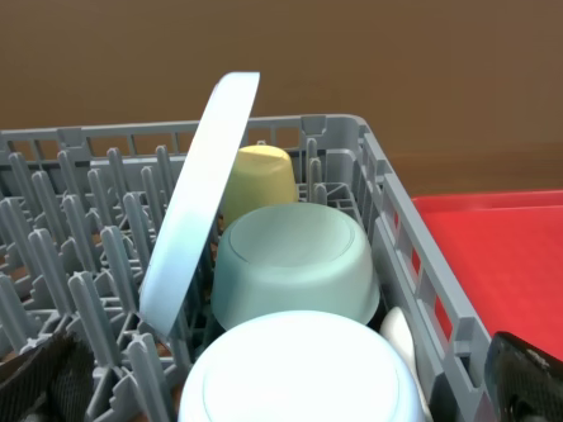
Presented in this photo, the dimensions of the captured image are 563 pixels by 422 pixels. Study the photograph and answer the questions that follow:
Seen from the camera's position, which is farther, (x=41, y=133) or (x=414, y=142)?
(x=414, y=142)

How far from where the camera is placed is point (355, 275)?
0.816 feet

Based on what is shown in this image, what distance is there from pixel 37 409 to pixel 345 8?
555 mm

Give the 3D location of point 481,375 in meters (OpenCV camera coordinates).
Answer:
(0.093, 0.077, 0.189)

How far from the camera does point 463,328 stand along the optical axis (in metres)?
0.194

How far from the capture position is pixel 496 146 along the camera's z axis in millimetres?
616

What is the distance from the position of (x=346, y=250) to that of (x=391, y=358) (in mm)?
85

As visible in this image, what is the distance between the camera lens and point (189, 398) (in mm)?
170

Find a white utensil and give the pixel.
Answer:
(398,337)

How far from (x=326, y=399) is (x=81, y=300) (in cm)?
16.9

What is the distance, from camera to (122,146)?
496 mm

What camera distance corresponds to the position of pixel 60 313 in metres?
0.329

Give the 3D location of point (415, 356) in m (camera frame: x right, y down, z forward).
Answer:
(0.082, 0.089, 0.249)

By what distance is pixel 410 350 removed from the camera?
251mm

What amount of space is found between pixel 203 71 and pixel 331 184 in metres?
0.243

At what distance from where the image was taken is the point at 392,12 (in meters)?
0.529

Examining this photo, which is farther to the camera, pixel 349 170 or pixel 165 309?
pixel 349 170

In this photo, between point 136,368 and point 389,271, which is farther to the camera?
point 389,271
